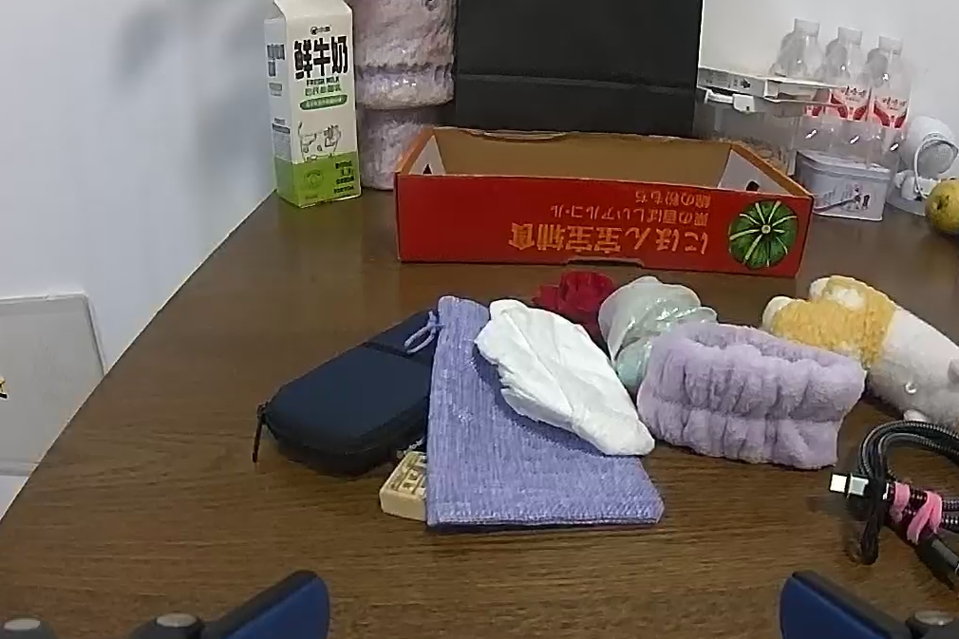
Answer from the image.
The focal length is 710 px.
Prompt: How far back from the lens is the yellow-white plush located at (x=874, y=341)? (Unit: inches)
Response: About 15 in.

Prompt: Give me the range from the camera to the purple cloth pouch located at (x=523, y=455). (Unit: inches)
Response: The camera is 13 in from the purple cloth pouch located at (x=523, y=455).

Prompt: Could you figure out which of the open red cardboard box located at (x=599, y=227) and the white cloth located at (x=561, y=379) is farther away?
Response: That's the open red cardboard box.

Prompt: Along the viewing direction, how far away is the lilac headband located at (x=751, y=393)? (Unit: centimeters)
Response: Around 30 cm.

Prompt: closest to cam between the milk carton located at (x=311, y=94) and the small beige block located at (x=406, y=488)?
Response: the small beige block

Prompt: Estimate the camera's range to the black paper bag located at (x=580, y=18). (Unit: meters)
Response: The depth is 0.66 m.

